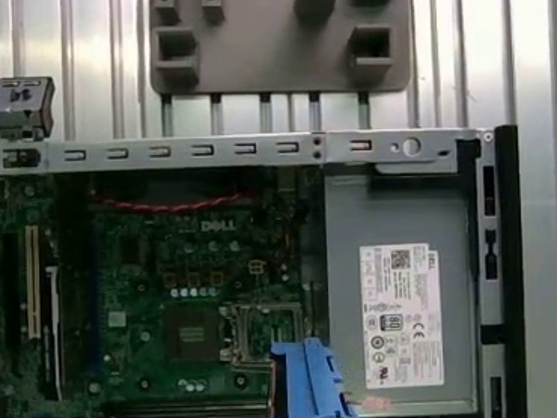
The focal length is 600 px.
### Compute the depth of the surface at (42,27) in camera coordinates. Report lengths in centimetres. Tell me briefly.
It's about 48.1 cm away.

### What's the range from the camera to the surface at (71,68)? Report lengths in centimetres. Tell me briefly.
Estimated at 48.0 cm.

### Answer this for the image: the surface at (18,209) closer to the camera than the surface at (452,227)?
nope

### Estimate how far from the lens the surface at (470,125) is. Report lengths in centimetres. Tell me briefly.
Maybe 48.3 cm.

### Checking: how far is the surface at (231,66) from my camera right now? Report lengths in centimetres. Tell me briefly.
It's roughly 47.8 cm from the lens.

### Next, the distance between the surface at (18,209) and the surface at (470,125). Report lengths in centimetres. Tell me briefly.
36.4 cm or so.

